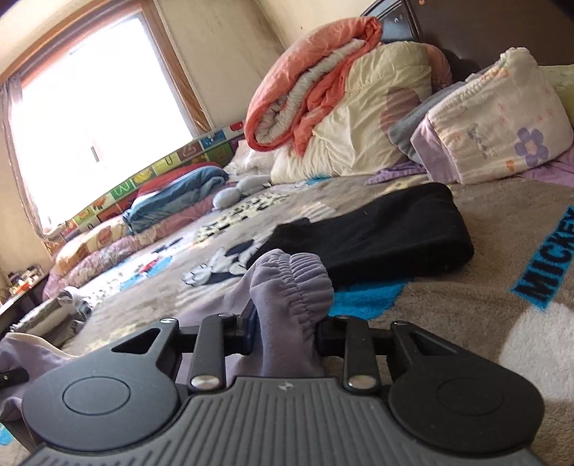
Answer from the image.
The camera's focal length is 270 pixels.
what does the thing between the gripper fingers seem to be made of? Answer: It seems to be made of soft, thin fabric.
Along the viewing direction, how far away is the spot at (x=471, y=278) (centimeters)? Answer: 16.4 cm.
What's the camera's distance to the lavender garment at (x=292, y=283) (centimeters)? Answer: 12.2 cm.
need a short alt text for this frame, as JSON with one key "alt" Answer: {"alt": "Gripper fingers holding pale fabric above a bed with a printed sheet, pillows and bedding"}
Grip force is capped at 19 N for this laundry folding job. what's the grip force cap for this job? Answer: The grip force cap is 19 N.
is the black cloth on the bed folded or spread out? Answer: The black cloth is folded.
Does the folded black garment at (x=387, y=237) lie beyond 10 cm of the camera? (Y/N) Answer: Y.
